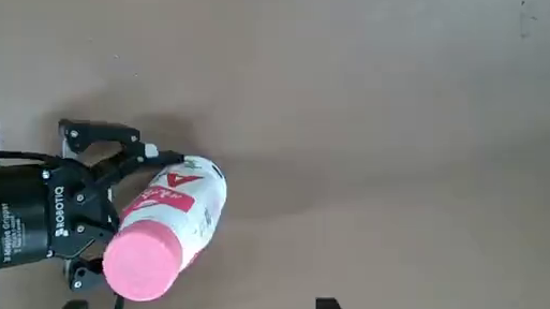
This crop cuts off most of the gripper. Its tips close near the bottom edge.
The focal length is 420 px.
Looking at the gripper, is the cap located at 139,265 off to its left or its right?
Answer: left
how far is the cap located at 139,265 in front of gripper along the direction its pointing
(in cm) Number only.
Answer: 4.9
